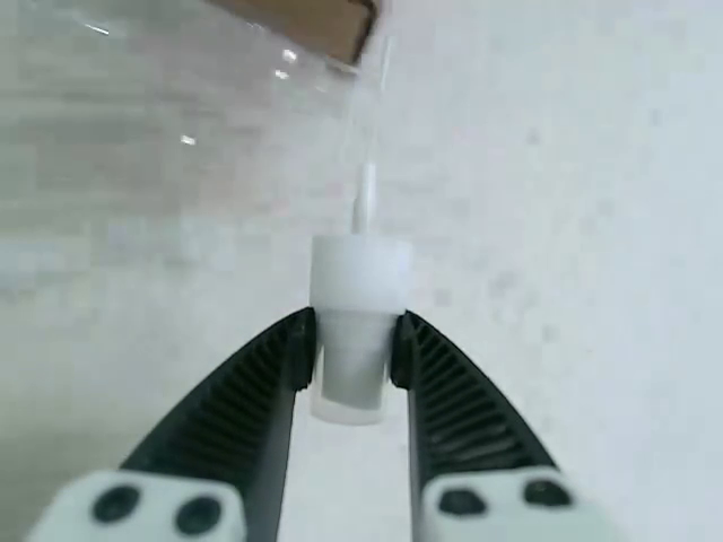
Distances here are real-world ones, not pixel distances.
**What is the direct line distance between the spot at [150, 258] and the spot at [77, 215]?**
approximately 3.5 centimeters

**is the camera less than 20 centimeters away from the spot at [625, 346]
Write 1 for yes and 0 for no.**
0

**Looking at this photo, what's the depth of the spot at [27, 394]?**
approximately 21.6 centimeters

**Report the depth difference of the spot at [630, 286] with respect to the spot at [175, 102].**
approximately 6.8 centimeters

**What's the range from the camera to the spot at [150, 258]?**
approximately 22.7 centimeters

**What is the distance between the spot at [507, 347] and the spot at [630, 286], measured point to point?**
approximately 9.1 centimeters

**Checking: how far is the spot at [507, 347] from my camera right now?**
approximately 27.7 centimeters

